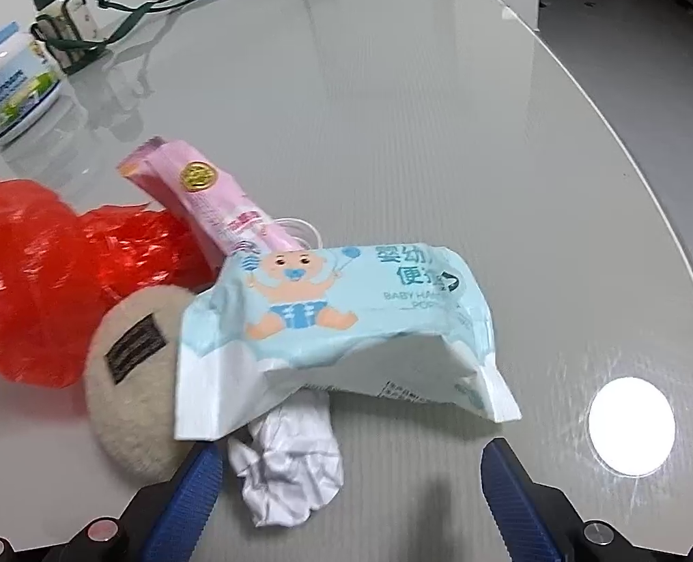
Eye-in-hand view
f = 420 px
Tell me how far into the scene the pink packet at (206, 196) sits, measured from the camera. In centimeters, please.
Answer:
Approx. 15.4 cm
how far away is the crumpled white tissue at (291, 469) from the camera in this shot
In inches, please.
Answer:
Approx. 4.4 in
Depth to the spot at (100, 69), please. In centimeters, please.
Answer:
Approx. 49.7 cm
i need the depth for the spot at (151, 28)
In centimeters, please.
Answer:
Approx. 56.4 cm
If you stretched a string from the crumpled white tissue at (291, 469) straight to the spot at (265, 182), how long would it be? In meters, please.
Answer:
Approx. 0.163 m
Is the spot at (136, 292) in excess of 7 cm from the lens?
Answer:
Yes
